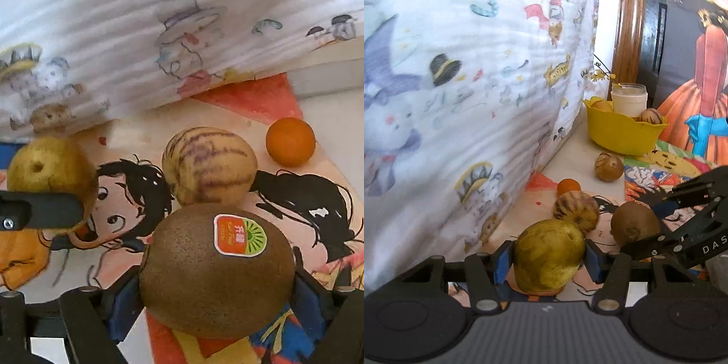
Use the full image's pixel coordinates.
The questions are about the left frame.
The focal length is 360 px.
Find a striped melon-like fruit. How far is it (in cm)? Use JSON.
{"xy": [209, 166], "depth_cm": 19.0}
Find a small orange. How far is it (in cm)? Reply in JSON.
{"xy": [290, 141], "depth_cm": 22.5}
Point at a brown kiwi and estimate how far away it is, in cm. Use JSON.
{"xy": [216, 271], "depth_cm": 11.6}
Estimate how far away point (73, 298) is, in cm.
8.7
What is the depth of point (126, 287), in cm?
11.3
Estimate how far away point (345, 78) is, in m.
0.279
